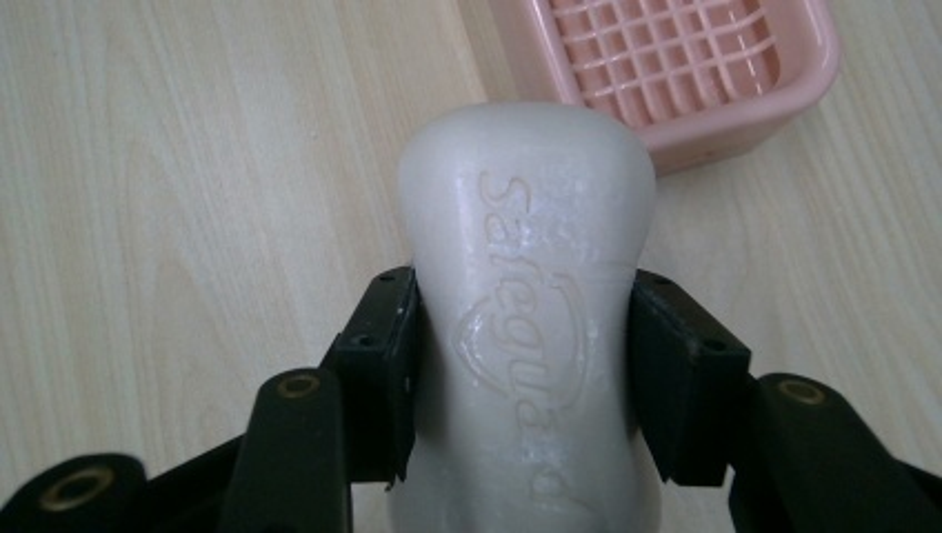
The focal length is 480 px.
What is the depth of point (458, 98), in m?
0.17
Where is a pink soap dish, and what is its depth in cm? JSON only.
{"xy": [629, 49], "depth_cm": 14.8}
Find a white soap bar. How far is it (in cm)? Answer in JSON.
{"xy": [527, 174], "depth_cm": 7.5}
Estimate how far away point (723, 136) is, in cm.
13.7
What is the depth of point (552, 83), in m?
0.14
